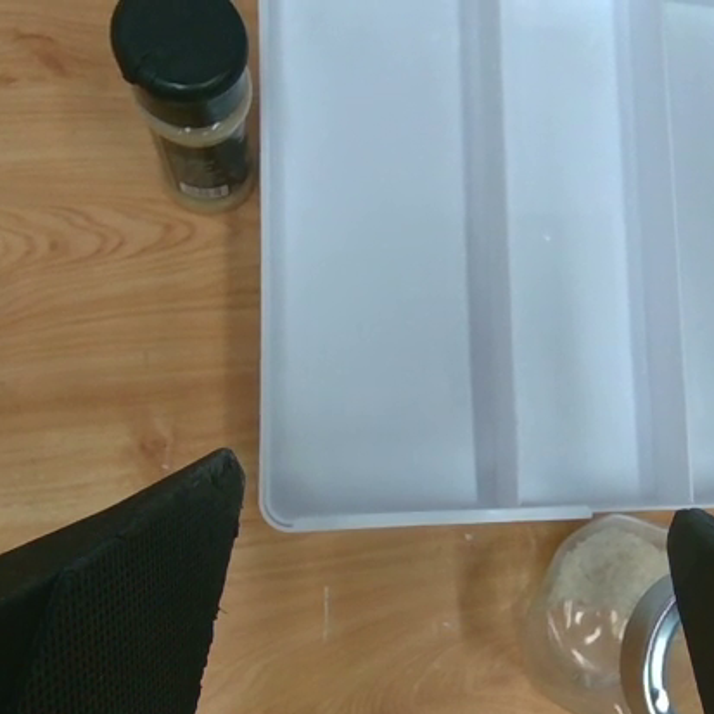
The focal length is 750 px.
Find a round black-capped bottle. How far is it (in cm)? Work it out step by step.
Position in the image: (180, 38)
Edge pixels: (142, 108), (251, 100)
Size in the image = sqrt((251 - 142)^2 + (108 - 100)^2) = 109 px
Actual size ≈ 3.5 cm
Depth = focal length * actual size / size in the image = 750 * 3.5 / 109 = 24.1 cm
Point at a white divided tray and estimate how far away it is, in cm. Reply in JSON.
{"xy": [567, 216], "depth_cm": 36.3}
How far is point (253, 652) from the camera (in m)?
0.313
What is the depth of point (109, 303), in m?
0.314
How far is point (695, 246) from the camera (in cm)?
37.8
